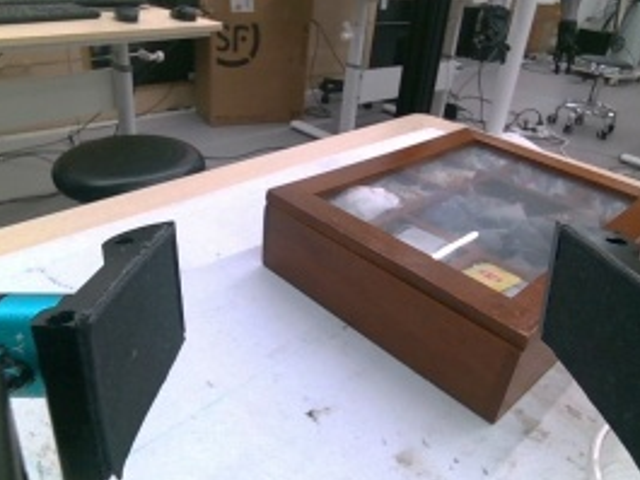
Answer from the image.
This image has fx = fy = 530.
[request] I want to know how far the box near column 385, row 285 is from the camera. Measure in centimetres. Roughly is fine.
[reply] It's 30 cm away.
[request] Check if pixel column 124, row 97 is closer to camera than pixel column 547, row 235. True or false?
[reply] False.
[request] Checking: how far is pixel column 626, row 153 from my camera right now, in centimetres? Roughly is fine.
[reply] 271 cm or so.
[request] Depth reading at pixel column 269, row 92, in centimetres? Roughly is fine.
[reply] Approximately 269 cm.
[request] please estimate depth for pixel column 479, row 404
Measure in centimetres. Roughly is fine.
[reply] That's 27 cm.
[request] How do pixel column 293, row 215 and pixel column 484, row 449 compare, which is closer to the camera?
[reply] Pixel column 484, row 449 is nearer the lens.
